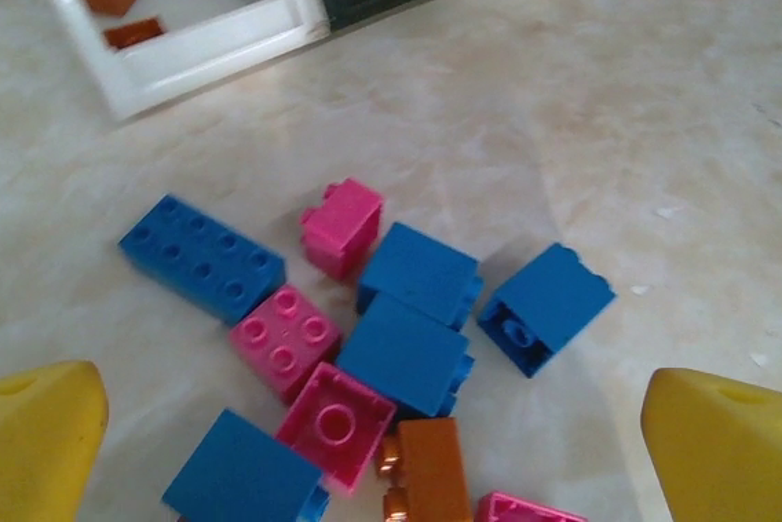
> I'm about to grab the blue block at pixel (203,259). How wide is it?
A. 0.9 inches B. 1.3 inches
B. 1.3 inches
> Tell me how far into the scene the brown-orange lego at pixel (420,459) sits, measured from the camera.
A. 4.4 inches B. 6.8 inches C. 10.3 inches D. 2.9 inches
B. 6.8 inches
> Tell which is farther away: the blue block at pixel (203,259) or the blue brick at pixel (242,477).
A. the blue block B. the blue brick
A. the blue block
